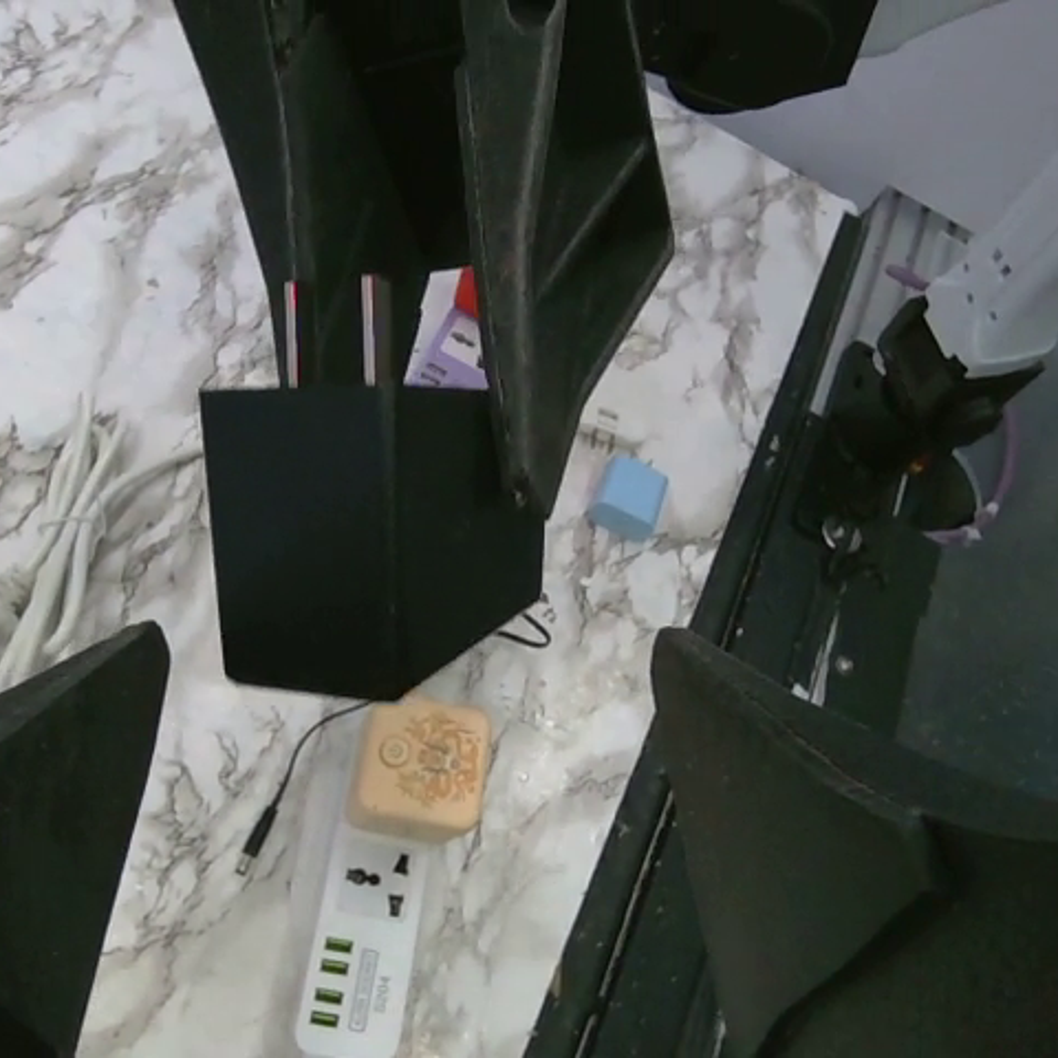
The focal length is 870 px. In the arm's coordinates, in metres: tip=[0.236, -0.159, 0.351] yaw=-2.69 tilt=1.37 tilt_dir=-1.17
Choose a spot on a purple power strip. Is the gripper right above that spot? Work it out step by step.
Purple power strip: at (450, 364)
Spot straight below the gripper: (406, 649)
Error right in the image ≈ 0.075 m
Error up in the image ≈ 0.309 m
Image right, in the arm's axes = (cos(yaw), sin(yaw)) = (cos(-2.69), sin(-2.69)) = (-0.900, -0.436)
Image up, in the arm's axes = (-sin(yaw), cos(yaw)) = (0.436, -0.900)
Move = error right * image right + error up * image up = 0.075 * (-0.900, -0.436) + 0.309 * (0.436, -0.900) = (0.067, -0.311) m
Target = tip + move = (0.236, -0.159) + (0.067, -0.311) = (0.303, -0.470) m
Length of the move = sqrt(0.067^2 + (-0.311)^2) = 0.318 m
Lined up (within 0.02 m)? 0.318 >= 0.02, so no
